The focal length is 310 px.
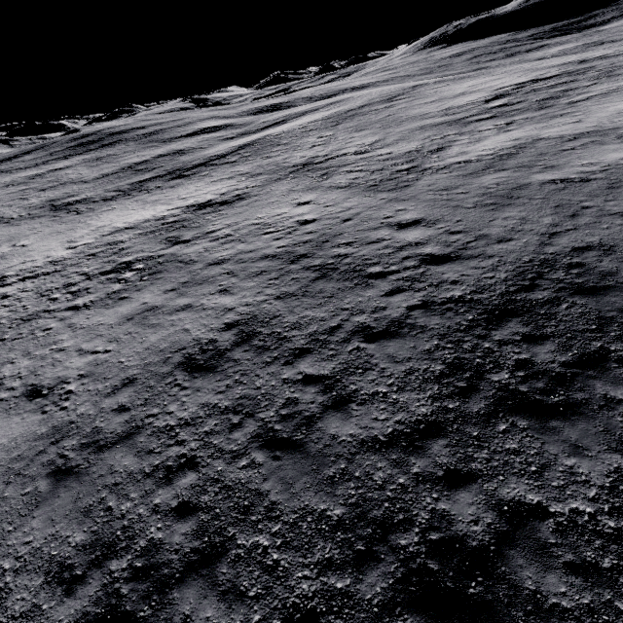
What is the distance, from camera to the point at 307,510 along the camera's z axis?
6.38 m

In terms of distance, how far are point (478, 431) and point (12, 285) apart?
88.4 ft

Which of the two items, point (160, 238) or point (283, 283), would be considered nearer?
point (283, 283)

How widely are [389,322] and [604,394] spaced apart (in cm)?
502

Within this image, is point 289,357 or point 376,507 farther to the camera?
point 289,357

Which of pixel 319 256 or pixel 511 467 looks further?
pixel 319 256

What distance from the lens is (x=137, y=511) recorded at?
7066 millimetres

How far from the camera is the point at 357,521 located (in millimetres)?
6047

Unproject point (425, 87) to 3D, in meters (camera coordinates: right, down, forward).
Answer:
(15.95, -31.29, 43.44)

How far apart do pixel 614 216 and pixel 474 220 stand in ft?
13.6

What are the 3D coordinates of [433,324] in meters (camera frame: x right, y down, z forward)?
(3.57, 0.38, 9.09)

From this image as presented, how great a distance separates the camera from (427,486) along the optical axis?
20.3 ft

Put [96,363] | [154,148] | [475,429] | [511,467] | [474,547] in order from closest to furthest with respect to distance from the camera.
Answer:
[474,547] < [511,467] < [475,429] < [96,363] < [154,148]

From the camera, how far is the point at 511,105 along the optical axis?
24.0m

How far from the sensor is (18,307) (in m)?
17.2

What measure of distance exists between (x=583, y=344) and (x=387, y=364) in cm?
460

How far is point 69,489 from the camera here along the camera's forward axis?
7816 mm

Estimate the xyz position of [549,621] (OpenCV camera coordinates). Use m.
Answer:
(3.52, 4.58, 4.61)

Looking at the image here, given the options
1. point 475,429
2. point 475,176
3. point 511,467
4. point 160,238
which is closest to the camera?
point 511,467

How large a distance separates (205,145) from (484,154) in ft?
161

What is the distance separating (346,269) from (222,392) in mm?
6519

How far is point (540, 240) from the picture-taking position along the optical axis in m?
10.4

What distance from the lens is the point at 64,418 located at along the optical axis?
963 centimetres
